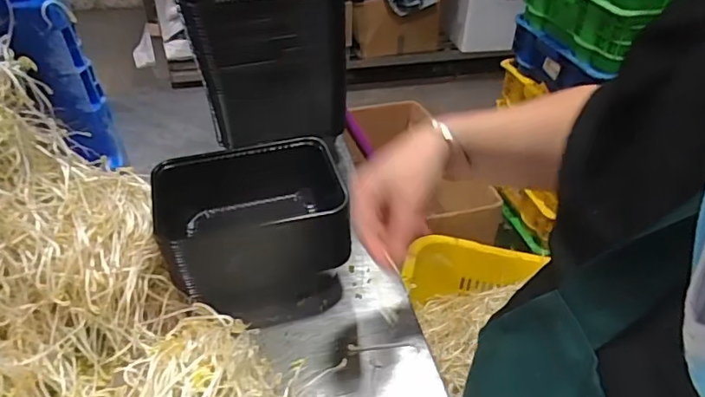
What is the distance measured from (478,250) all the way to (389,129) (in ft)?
2.129

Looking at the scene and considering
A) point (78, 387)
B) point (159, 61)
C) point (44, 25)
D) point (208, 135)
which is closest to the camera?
point (78, 387)

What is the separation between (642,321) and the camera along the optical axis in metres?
0.220

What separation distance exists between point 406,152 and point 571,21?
94.9 centimetres

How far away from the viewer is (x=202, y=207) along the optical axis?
1.832 feet

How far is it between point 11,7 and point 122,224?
242mm

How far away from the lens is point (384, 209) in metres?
0.395

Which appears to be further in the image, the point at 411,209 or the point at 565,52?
the point at 565,52

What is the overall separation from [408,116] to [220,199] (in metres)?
1.059

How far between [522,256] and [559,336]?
2.432 feet

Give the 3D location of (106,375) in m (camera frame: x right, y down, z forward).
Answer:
(-0.235, 0.169, 0.489)

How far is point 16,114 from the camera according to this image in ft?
1.633

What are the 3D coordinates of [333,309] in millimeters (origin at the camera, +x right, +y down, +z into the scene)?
(-20, 122, 564)

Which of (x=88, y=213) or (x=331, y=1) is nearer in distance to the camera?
(x=88, y=213)

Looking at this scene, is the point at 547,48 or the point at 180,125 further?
the point at 547,48

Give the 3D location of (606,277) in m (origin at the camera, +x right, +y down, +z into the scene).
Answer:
(0.112, 0.035, 0.226)

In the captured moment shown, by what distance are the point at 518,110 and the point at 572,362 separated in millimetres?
248

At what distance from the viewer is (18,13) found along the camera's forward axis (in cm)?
51.9

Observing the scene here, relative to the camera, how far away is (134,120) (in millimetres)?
872

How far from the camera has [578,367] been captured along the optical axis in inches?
9.06

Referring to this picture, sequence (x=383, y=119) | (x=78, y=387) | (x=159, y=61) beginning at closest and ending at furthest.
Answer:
1. (x=78, y=387)
2. (x=383, y=119)
3. (x=159, y=61)

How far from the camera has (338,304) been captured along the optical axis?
1.867 feet

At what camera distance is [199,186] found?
54.5cm
